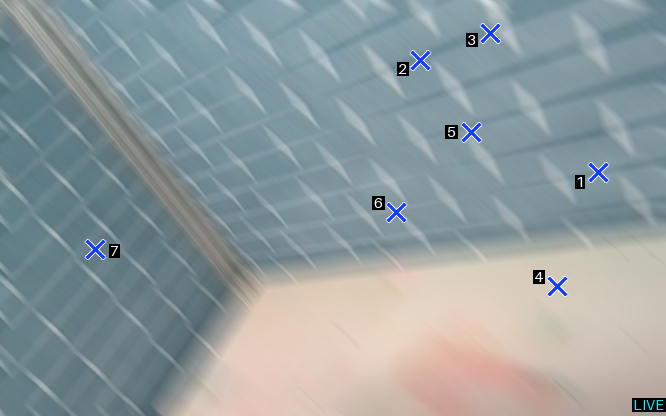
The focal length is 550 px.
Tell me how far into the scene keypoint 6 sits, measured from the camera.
721 millimeters.
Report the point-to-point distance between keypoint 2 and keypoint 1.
It comes to 202 millimeters.
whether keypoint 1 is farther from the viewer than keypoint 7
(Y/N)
N
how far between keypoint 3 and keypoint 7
Roughly 594 millimeters.
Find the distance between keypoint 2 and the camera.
It's 579 millimeters away.
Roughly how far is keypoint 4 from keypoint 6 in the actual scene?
216 millimeters or so.
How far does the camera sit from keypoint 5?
Roughly 605 millimeters from the viewpoint.
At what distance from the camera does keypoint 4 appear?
577 millimeters from the camera.
